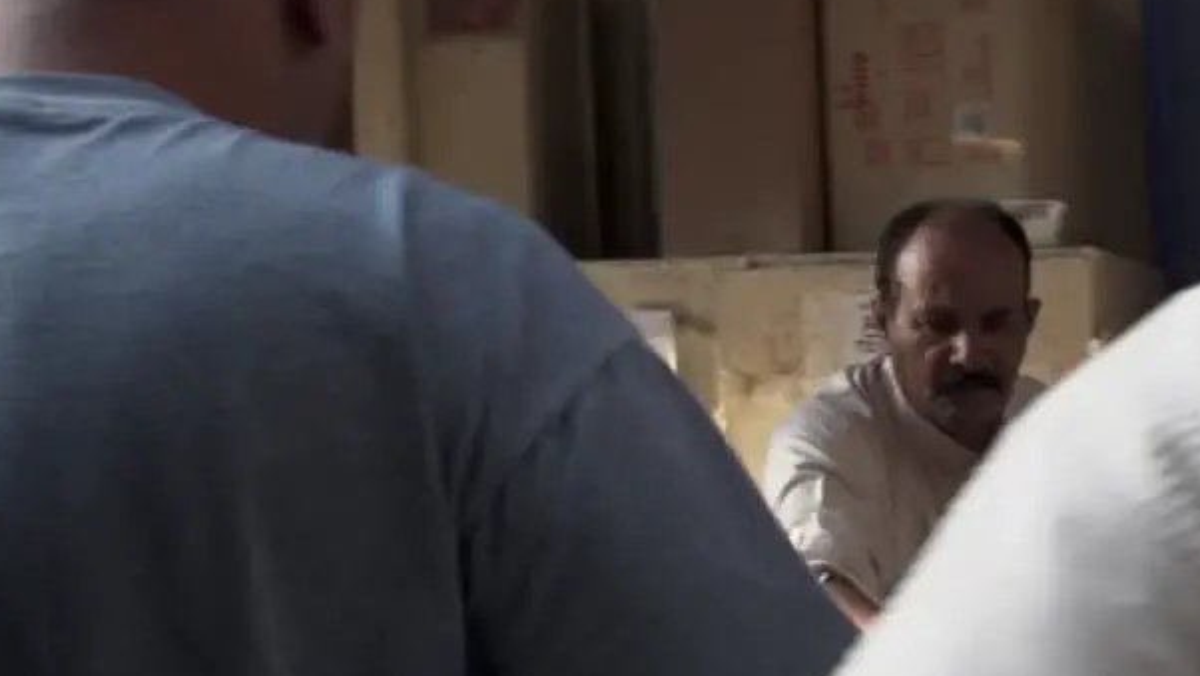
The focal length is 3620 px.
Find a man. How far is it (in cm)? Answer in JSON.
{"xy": [911, 399], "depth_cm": 439.8}
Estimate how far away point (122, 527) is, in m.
2.288
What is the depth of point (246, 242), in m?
2.318
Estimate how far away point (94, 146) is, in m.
2.340
